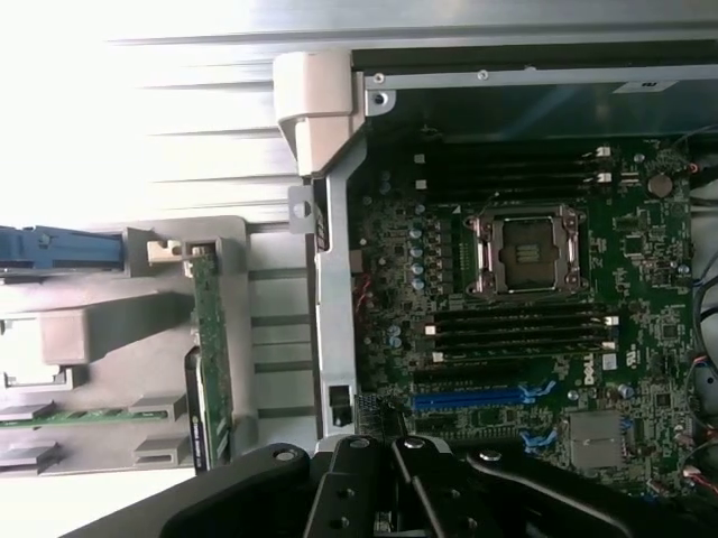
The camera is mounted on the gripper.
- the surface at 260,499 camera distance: 0.091 m.
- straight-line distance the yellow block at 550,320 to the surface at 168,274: No yellow block visible.
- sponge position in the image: Not in view.
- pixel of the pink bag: Not found.
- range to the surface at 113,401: 0.367 m.
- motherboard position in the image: 527,325
